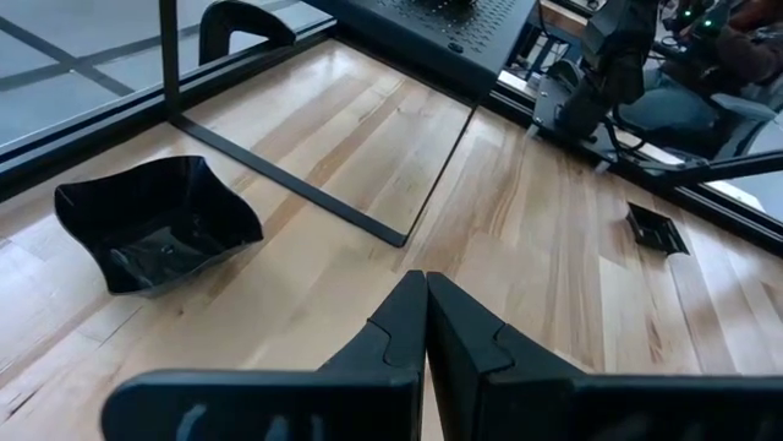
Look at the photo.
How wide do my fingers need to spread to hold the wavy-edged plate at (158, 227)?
8.4 cm
